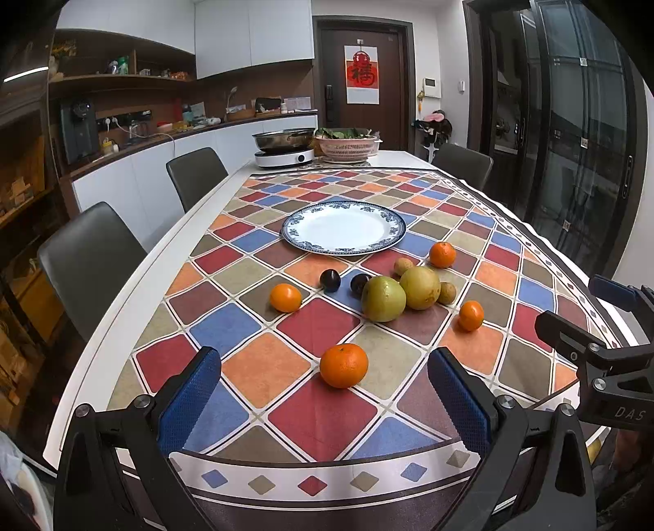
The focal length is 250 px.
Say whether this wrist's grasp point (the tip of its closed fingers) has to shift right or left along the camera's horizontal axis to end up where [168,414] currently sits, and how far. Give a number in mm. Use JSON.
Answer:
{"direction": "left", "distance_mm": 49}

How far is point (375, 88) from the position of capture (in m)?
1.95

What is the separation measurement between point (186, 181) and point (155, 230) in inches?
16.86

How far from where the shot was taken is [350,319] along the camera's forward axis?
0.27m

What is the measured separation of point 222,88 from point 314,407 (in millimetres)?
2574

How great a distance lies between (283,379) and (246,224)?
0.37 m

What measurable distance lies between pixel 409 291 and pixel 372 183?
52.2cm

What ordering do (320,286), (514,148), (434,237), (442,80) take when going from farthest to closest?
(514,148) → (442,80) → (434,237) → (320,286)

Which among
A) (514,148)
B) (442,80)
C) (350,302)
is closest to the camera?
(350,302)

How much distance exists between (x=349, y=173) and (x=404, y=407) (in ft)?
2.50

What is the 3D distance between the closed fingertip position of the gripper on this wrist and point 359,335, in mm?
130

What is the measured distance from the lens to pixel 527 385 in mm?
174

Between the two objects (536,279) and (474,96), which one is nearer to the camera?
(536,279)

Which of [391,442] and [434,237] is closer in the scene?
[391,442]

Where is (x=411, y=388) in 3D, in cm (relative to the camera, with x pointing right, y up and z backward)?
(7.8, -9.8, -19.8)

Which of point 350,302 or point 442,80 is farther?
point 442,80

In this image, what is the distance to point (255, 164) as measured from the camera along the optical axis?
103.1 cm

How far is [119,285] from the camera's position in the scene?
2.013 ft

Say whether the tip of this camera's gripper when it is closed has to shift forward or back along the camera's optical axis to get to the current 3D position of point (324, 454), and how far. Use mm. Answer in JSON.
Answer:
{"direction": "forward", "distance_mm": 26}

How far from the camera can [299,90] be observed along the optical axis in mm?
1811

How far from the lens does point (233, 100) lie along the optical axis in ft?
5.88

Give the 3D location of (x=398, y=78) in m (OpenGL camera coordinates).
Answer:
(0.754, 2.022, -1.875)

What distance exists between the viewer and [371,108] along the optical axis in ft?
6.86

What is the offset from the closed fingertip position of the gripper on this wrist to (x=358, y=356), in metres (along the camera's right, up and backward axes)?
(0.028, -0.029, -0.066)

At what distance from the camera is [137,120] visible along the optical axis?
44.00 inches

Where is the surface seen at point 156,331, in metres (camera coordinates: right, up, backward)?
(-0.211, -0.067, -0.260)

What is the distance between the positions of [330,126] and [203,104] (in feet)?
4.24
